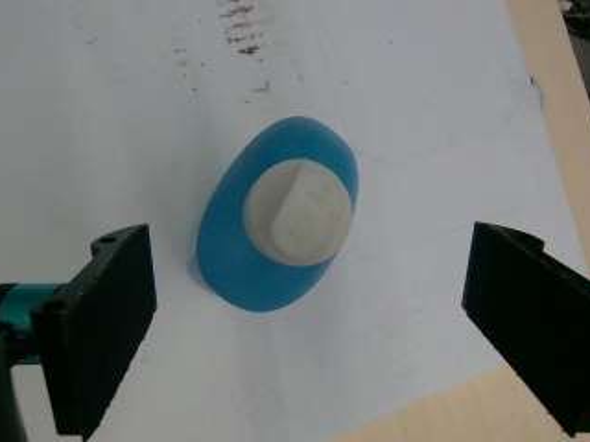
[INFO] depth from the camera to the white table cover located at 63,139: 273 mm
